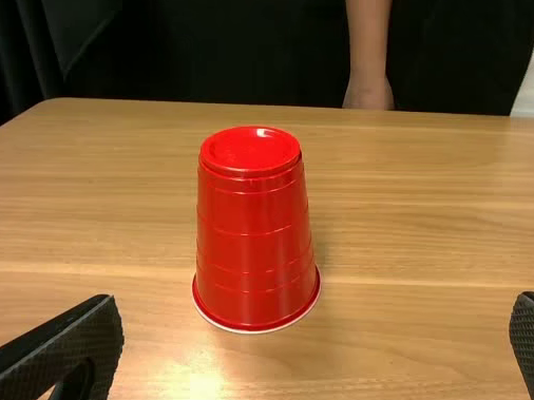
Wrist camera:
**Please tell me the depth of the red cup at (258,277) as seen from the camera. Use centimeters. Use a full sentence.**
From the viewpoint of this photo, the red cup at (258,277) is 25.3 centimeters away.

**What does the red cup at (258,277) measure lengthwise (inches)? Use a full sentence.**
The true length of the red cup at (258,277), not its pixel size, is 5.3 inches.

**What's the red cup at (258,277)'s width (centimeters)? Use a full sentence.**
From the image, the width of the red cup at (258,277) is estimated at 7.0 centimeters.

